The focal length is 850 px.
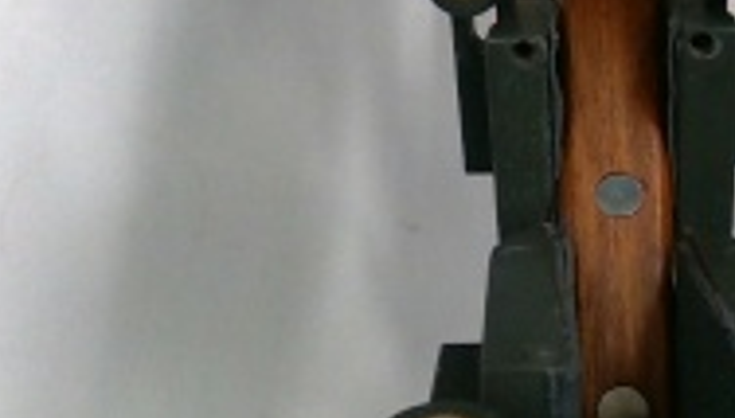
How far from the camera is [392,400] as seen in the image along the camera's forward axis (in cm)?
15.9

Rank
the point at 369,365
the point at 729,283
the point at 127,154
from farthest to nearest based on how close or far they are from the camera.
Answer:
the point at 127,154 → the point at 369,365 → the point at 729,283

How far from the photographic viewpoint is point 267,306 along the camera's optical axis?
0.555ft

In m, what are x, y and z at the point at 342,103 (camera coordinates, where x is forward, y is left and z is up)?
(0.184, 0.004, 0.022)

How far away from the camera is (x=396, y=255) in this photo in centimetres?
16.9

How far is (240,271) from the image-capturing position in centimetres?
17.3

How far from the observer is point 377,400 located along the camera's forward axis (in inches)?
6.27

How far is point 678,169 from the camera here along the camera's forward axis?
0.09 meters

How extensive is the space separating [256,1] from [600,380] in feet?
0.44

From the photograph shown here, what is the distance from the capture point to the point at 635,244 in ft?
0.29

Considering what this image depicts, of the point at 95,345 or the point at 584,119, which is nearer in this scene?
the point at 584,119

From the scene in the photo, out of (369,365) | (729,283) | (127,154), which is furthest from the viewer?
(127,154)

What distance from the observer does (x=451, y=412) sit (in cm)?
7.1

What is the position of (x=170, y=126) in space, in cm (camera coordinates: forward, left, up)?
(18.7, 3.9, 1.7)

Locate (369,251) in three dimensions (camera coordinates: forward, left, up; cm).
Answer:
(17.0, -0.1, -0.9)

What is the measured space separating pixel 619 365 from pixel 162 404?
103 mm

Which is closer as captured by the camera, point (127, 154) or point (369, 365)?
point (369, 365)

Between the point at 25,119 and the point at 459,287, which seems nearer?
the point at 459,287

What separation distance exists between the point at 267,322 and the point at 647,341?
0.10 m

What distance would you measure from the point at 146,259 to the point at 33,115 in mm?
42

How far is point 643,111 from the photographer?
0.294 feet
